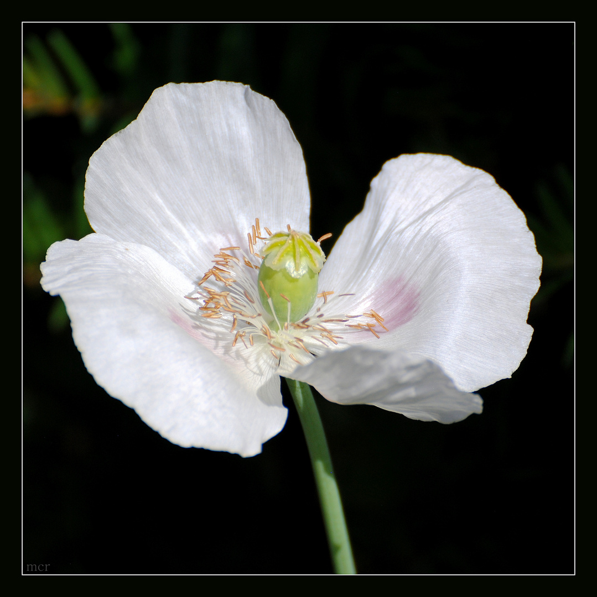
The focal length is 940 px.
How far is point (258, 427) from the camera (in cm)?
17.7
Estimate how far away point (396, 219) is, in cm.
21.8
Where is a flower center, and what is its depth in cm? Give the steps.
Position in the image: (276, 299)
Edge pixels: (207, 272), (379, 336)
Apparent size = √((379 − 207)² + (336 − 272)²) = 184 px
True size ≈ 4.1 cm
Depth = focal length × true size ÷ apparent size = 940 × 4.1 ÷ 184 = 20.9 cm
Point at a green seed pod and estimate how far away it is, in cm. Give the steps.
Position in the image: (290, 274)
Edge pixels: (283, 324), (295, 231)
Apparent size = √((295 − 283)² + (324 − 231)²) = 94 px
True size ≈ 2.1 cm
Depth = focal length × true size ÷ apparent size = 940 × 2.1 ÷ 94 = 21.0 cm
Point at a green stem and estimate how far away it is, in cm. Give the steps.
Position in the image: (323, 478)
Edge pixels: (300, 382), (347, 574)
Apparent size = √((347 − 300)² + (574 − 382)²) = 198 px
True size ≈ 4.0 cm
Depth = focal length × true size ÷ apparent size = 940 × 4.0 ÷ 198 = 19.0 cm
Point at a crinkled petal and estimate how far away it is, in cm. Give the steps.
Position in the image: (159, 347)
Edge pixels: (55, 243), (260, 449)
Apparent size = √((260 − 55)² + (449 − 243)²) = 291 px
True size ≈ 5.5 cm
Depth = focal length × true size ÷ apparent size = 940 × 5.5 ÷ 291 = 17.8 cm
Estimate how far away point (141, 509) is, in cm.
27.0
